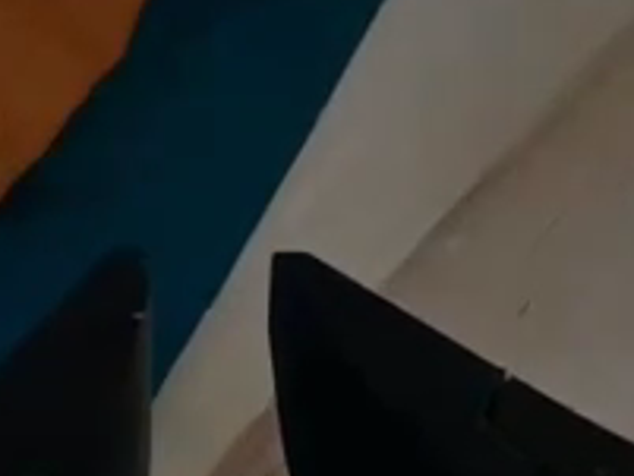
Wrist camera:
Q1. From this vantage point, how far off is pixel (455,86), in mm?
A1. About 220 mm from the camera.

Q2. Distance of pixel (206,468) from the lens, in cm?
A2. Estimated at 19.6 cm.

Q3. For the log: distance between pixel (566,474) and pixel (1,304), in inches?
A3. Around 5.4 in.

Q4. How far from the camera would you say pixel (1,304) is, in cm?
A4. The camera is 18.3 cm from pixel (1,304).

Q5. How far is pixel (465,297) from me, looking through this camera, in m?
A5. It's 0.217 m away.

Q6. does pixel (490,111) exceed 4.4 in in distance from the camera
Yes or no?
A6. Yes

